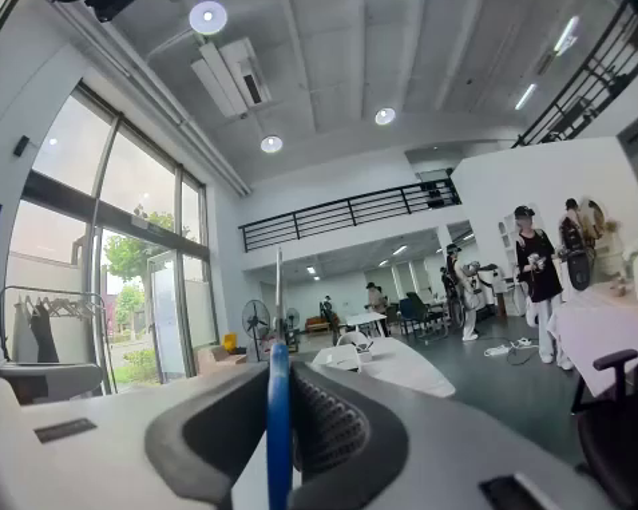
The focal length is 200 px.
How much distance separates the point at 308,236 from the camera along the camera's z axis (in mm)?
5063

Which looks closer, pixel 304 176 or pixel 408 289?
pixel 304 176

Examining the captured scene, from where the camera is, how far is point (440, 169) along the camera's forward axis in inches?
254.93

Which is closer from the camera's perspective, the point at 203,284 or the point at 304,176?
the point at 203,284

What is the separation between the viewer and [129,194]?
84.49 inches

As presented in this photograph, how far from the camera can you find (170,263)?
2844mm

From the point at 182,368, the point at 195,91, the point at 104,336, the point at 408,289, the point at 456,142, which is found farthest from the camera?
the point at 408,289

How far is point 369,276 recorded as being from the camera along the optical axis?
786.0 cm

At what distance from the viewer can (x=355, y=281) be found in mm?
7699

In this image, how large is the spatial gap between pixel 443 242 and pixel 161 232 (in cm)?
595.1

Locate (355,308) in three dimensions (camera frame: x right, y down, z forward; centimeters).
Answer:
(139.5, 200.7, 749.3)

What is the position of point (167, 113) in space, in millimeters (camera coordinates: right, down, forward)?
(-2479, -2521, 2460)

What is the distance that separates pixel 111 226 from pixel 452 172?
7423 millimetres

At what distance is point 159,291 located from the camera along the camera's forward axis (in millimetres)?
2750

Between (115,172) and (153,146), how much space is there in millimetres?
1067

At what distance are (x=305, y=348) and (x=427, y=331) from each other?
325.2cm

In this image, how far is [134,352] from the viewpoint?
1.99 meters
